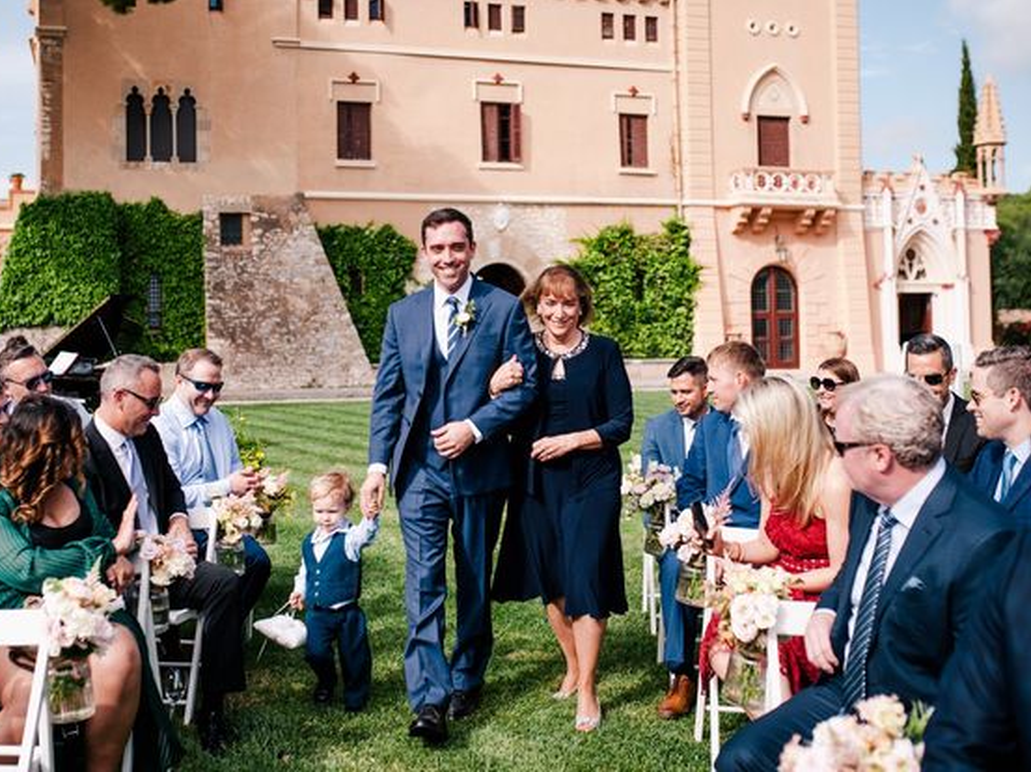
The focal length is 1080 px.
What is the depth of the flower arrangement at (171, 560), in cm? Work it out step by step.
Edge pixels: (139, 557), (195, 557)
True span ≈ 24.9 cm
Span in pixels = 195 - 139 = 56 px
Distance from the camera = focal length * true span / span in pixels = 1080 * 24.9 / 56 = 480.2 cm
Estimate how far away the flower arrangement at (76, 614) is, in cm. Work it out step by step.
Edge pixels: (97, 561), (97, 652)
True span ≈ 29.4 cm
Span in pixels = 652 - 561 = 91 px
Distance from the camera = focal length * true span / span in pixels = 1080 * 29.4 / 91 = 348.9 cm
